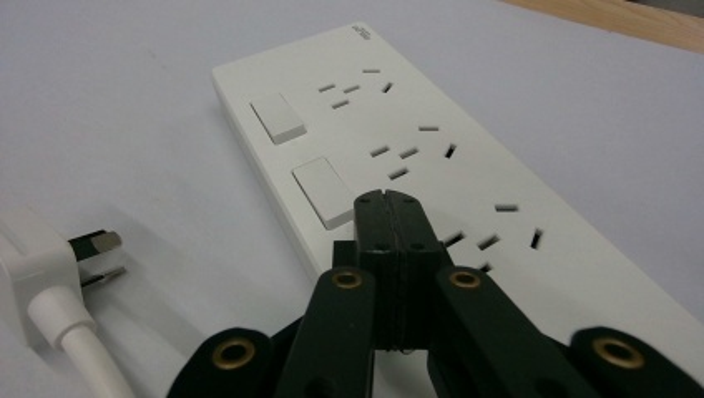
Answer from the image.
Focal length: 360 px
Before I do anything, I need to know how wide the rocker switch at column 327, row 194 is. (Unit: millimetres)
13 mm.
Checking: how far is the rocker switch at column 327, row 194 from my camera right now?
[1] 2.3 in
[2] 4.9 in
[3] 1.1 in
[2] 4.9 in
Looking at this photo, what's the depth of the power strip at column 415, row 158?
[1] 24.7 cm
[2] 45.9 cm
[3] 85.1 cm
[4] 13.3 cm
[4] 13.3 cm
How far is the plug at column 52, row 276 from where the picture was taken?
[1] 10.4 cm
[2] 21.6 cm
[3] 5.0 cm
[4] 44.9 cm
[1] 10.4 cm
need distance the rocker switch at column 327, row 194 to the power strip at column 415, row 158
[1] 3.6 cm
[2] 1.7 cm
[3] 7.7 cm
[1] 3.6 cm
